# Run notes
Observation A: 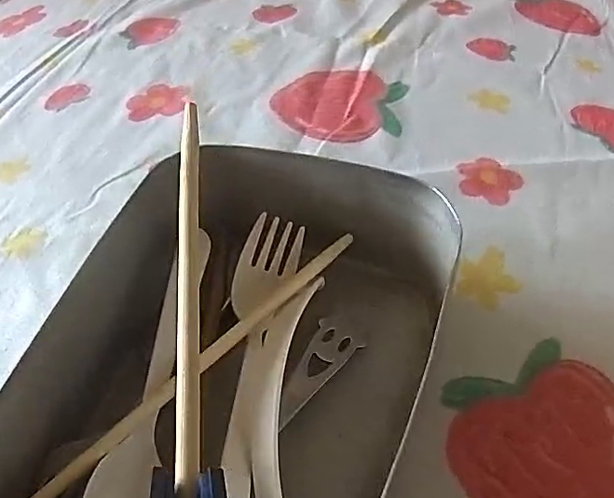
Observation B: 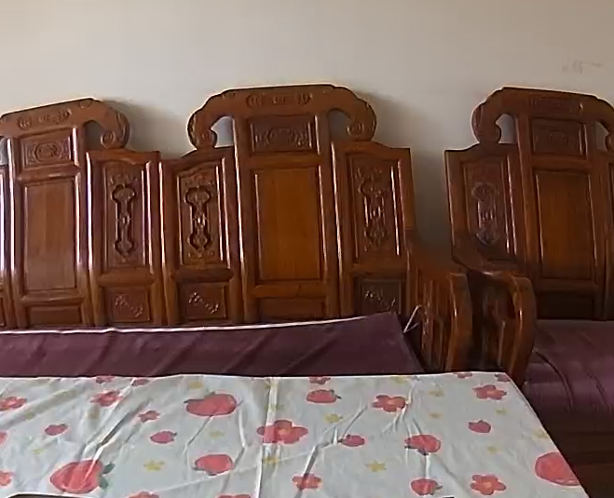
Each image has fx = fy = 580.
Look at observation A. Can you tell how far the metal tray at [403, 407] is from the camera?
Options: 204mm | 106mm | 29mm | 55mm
204mm
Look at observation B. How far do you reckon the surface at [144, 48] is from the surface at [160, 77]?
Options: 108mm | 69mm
108mm
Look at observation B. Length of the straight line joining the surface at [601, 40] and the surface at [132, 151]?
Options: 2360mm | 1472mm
1472mm
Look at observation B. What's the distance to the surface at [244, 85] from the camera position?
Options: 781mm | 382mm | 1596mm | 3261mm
1596mm
